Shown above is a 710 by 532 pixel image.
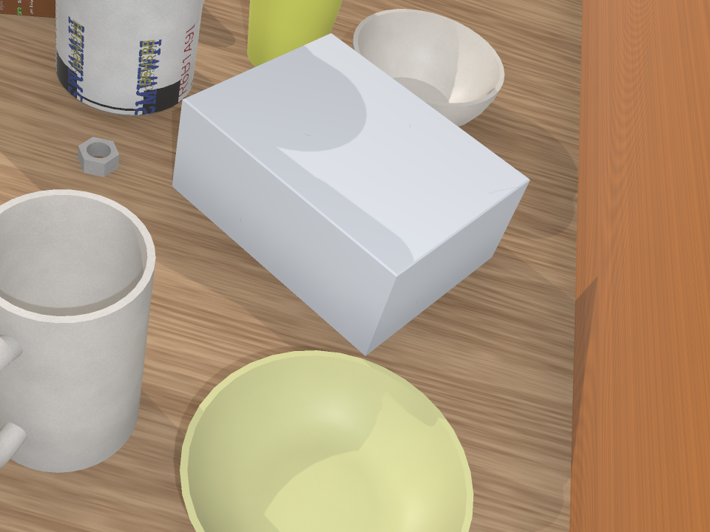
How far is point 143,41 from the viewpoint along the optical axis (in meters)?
0.51

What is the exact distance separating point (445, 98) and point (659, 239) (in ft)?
0.77

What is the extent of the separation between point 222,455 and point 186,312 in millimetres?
89

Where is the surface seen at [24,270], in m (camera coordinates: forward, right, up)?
(0.387, -0.135, -0.002)

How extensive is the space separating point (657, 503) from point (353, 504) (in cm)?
13.1

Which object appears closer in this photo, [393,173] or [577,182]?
[393,173]

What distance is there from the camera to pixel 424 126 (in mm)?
511

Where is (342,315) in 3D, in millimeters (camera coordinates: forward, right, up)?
(476, -6, -25)

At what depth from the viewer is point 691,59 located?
462 mm

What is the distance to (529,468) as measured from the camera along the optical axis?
45.7 centimetres

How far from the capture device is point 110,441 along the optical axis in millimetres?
401

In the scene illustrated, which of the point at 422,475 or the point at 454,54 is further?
the point at 454,54

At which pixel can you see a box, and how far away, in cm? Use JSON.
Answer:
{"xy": [344, 186], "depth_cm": 46.5}

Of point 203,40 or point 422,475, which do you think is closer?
point 422,475

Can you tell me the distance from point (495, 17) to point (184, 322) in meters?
0.39

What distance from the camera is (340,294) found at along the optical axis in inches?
18.44

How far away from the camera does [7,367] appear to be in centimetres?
35.1

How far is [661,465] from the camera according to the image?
36.0cm
